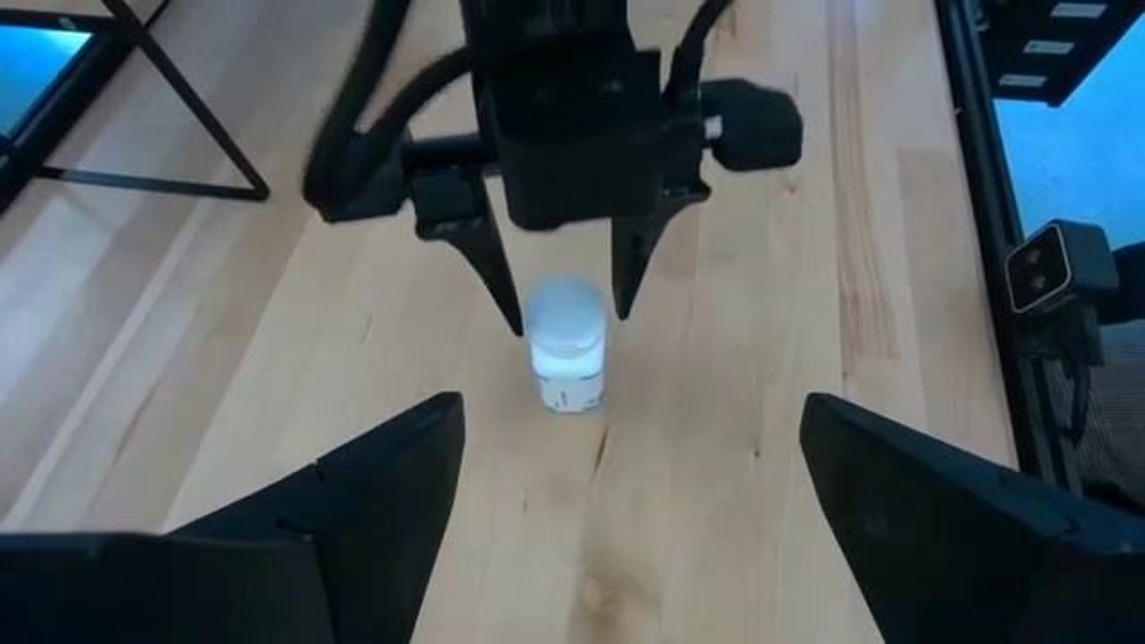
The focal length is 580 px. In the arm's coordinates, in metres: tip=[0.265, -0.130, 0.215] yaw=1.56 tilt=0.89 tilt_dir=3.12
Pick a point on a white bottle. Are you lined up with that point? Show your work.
White bottle: at (566, 322)
Where the gripper would land, going straight down: (595, 586)
Error right in the image ≈ -0.015 m
Error up in the image ≈ 0.106 m
Image right, in the arm's axes = (cos(yaw), sin(yaw)) = (cos(1.56), sin(1.56)) = (0.011, 1.000)
Image up, in the arm's axes = (-sin(yaw), cos(yaw)) = (-1.000, 0.011)
Move = error right × image right + error up × image up = -0.015 × (0.011, 1.000) + 0.106 × (-1.000, 0.011) = (-0.106, -0.014) m
Goal = tip + move = (0.265, -0.130) + (-0.106, -0.014) = (0.159, -0.144) m
Length of the move = √((-0.106)² + (-0.014)²) = 0.107 m
Lined up (within 0.02 m)? 0.107 ≥ 0.02, so no
